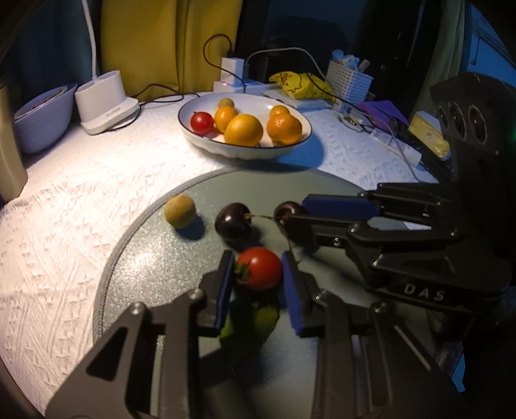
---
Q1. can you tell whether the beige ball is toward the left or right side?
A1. Left.

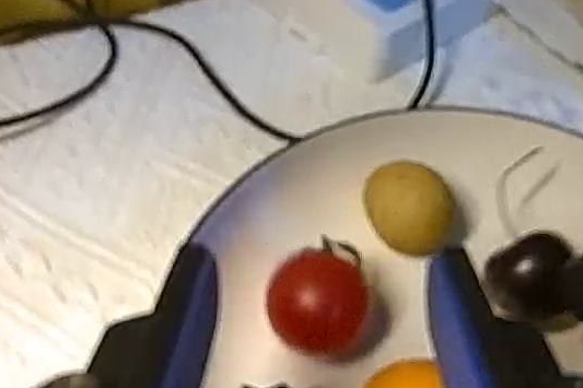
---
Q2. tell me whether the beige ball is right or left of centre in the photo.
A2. Right.

